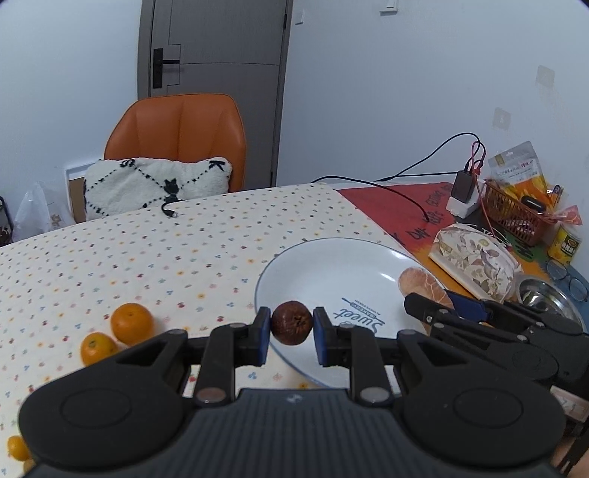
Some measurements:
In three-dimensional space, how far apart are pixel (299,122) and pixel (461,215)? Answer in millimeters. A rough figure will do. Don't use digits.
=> one thousand two hundred thirty-three millimetres
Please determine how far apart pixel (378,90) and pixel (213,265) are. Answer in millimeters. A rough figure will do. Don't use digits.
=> one thousand five millimetres
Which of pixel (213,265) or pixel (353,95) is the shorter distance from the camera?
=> pixel (213,265)
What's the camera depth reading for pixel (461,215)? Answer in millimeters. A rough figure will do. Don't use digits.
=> five hundred fifty-four millimetres
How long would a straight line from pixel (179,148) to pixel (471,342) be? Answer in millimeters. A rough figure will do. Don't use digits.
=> nine hundred thirty-two millimetres
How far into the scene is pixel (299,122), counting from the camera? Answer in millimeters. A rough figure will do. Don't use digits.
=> one thousand five hundred fifty-four millimetres
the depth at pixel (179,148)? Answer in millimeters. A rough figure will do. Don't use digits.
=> eight hundred forty millimetres
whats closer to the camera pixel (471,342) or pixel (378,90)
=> pixel (471,342)
